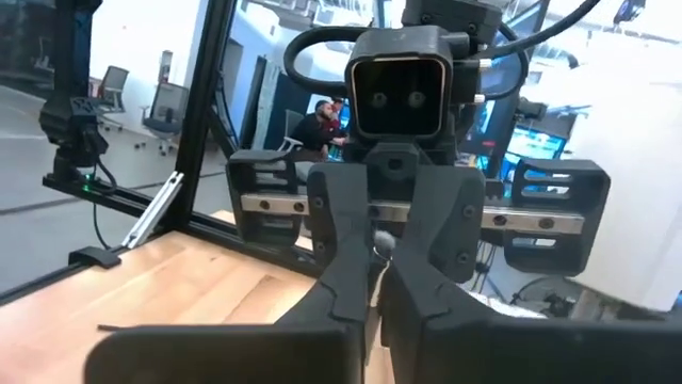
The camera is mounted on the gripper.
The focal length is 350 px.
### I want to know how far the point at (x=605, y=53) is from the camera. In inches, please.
approximately 144.4 inches

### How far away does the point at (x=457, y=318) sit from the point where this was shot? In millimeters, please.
approximately 60 millimeters

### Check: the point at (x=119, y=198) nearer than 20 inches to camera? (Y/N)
N

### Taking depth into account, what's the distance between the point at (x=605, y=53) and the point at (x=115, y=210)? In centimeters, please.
approximately 473.1 centimeters

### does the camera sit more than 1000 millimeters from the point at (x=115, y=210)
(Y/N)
N

